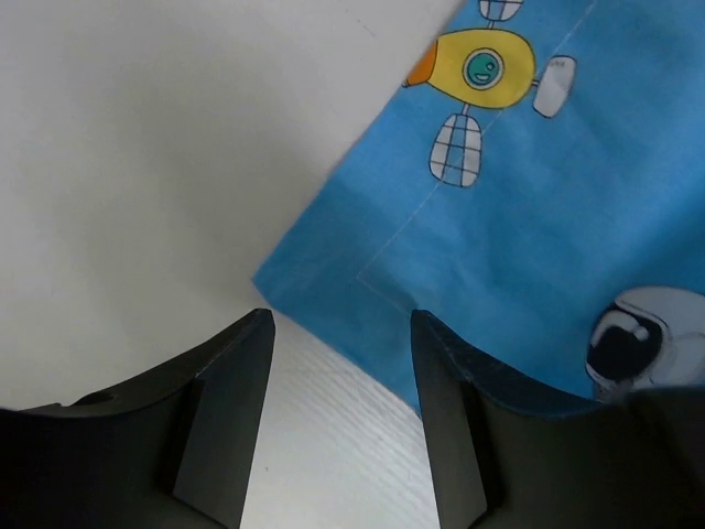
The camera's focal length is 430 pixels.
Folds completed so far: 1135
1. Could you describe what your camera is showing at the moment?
I'm looking at a corner of a blue cloth with stitched edges and cartoon space pictures, lying on a pale surface. A yellow satellite-like shape is printed near the top, and part of a white figure with a dark visor shows at the right. Two dark gripper fingers come in from the bottom.
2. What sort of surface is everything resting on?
A plain, off-white flat surface
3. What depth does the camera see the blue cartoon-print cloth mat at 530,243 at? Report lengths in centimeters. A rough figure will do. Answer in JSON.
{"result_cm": 14}
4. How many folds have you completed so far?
1135 folds
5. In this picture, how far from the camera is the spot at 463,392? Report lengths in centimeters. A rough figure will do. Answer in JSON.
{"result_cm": 8}
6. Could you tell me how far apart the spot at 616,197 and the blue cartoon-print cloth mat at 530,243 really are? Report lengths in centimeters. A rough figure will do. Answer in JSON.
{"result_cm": 3}
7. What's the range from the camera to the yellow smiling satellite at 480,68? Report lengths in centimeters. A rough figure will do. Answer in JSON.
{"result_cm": 13}
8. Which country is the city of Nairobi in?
Nairobi is in Kenya.
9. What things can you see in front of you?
A printed cloth and two gripper fingers
